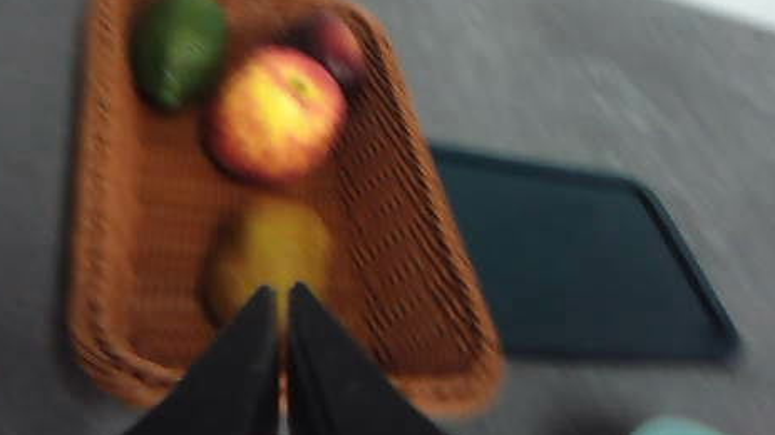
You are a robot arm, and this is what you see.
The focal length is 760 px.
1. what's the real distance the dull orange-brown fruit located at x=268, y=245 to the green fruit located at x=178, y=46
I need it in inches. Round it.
about 5 inches
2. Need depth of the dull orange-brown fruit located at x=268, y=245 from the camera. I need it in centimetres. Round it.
about 35 centimetres
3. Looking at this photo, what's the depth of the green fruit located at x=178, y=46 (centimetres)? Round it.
about 42 centimetres
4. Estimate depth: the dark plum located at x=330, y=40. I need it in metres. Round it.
about 0.46 metres
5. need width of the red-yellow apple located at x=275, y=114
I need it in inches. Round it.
about 3 inches
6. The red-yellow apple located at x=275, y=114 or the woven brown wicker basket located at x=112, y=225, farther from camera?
the red-yellow apple
